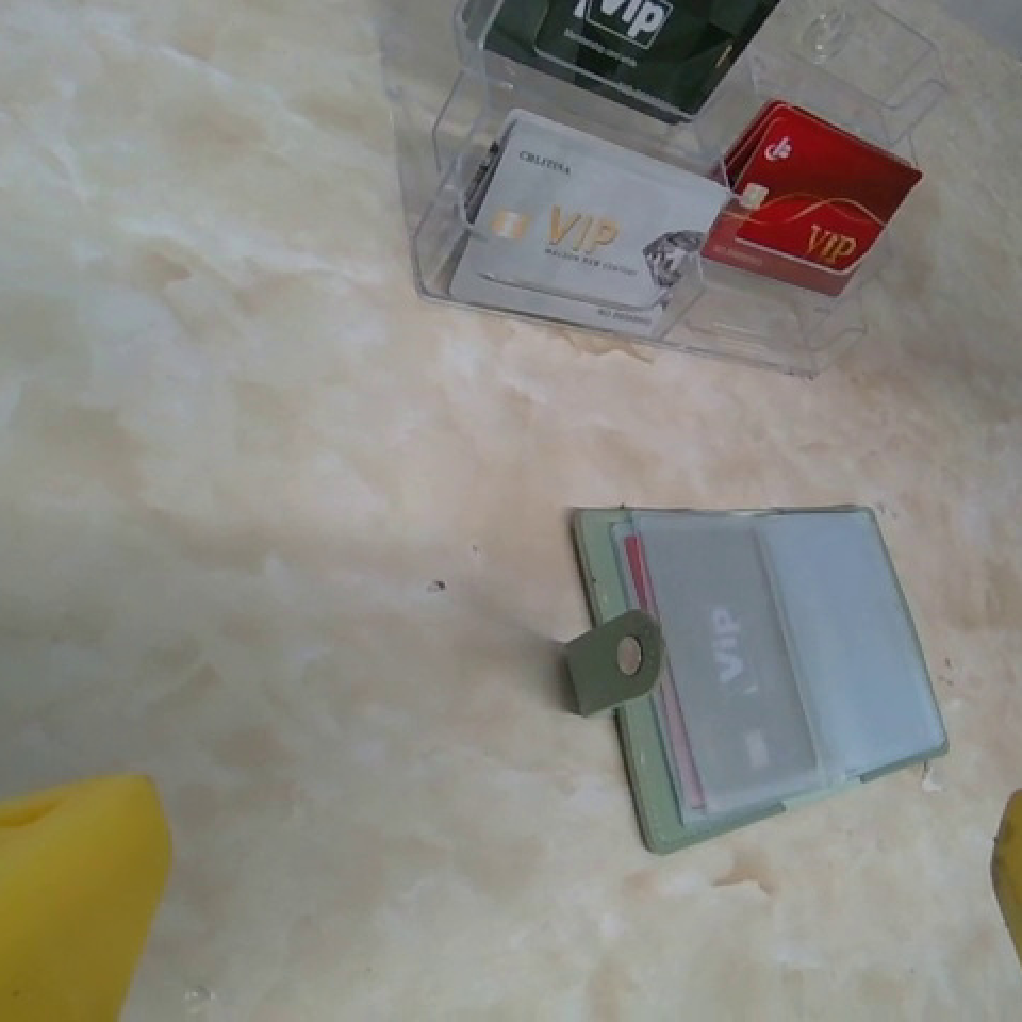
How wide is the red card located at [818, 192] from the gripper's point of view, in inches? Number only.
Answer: 2.3
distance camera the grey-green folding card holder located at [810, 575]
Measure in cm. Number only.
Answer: 31.1
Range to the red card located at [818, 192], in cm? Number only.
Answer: 31.7
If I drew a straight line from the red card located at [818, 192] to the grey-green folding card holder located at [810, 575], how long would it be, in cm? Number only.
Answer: 14.5
